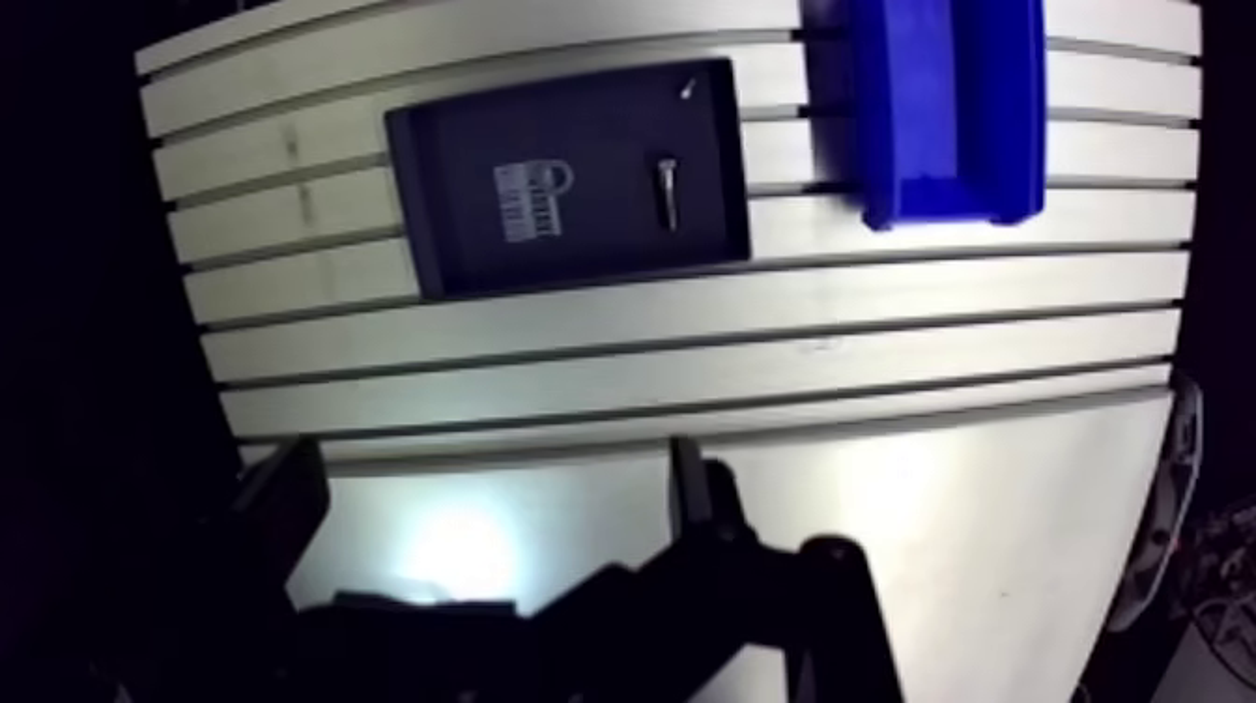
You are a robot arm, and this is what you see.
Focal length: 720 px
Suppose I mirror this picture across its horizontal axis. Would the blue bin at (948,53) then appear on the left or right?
right
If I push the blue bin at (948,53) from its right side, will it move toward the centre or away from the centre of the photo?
toward the centre
